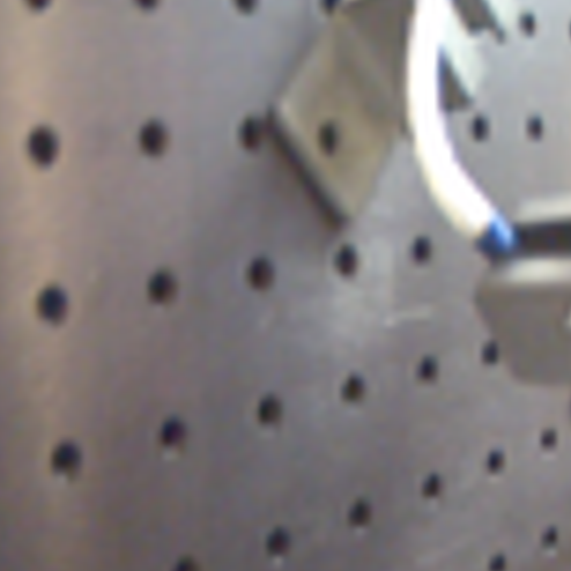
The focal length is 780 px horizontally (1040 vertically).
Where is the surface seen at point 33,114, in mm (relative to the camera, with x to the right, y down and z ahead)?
(-52, -26, 152)

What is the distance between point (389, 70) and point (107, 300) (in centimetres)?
8.0

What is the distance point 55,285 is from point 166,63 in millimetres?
43

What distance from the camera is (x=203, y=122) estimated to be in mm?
172

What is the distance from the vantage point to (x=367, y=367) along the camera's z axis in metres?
0.195

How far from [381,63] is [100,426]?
0.093 meters

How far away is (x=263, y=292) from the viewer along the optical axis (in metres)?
0.180

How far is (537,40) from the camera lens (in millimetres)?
228

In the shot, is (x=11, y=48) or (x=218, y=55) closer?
(x=11, y=48)

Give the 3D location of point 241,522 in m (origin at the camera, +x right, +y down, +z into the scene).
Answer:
(-0.011, 0.041, 0.178)

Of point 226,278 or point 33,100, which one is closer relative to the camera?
point 33,100

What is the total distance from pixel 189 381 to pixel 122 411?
0.016 m

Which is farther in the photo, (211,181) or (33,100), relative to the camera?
(211,181)

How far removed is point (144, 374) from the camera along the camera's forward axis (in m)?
0.166

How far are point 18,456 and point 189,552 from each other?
0.139 ft

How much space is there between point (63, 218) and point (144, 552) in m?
0.057

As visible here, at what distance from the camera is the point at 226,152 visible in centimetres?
17.5

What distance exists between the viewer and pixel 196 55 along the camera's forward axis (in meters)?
0.171

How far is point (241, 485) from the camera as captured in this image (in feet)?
0.583

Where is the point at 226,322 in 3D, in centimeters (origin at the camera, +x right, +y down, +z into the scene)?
(-1.3, 0.6, 17.6)

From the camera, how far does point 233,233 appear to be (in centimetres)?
17.6
